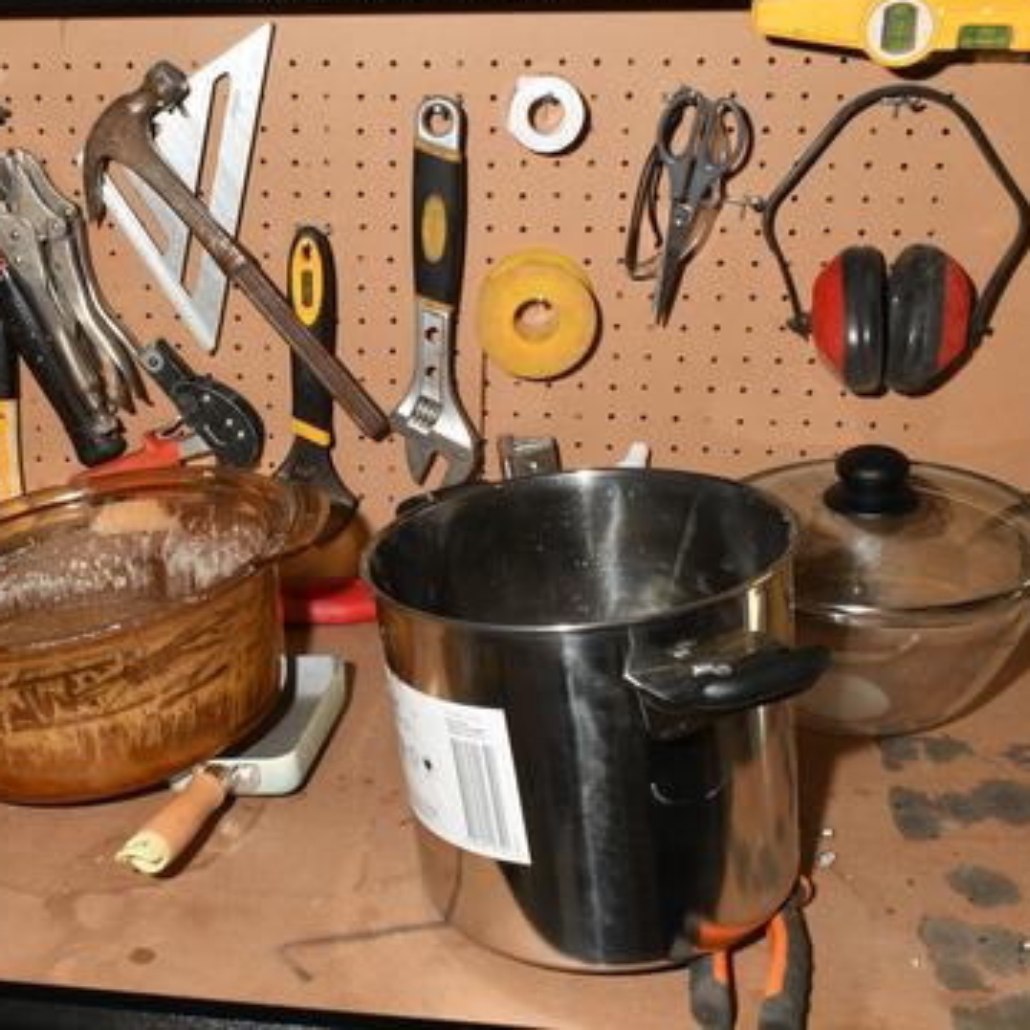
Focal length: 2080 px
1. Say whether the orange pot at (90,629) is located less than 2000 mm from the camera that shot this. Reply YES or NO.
YES
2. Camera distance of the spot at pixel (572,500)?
1114 mm
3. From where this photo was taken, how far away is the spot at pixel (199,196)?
1298 mm
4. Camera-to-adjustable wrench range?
1284 mm
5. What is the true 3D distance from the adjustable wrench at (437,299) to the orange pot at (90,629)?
343 mm
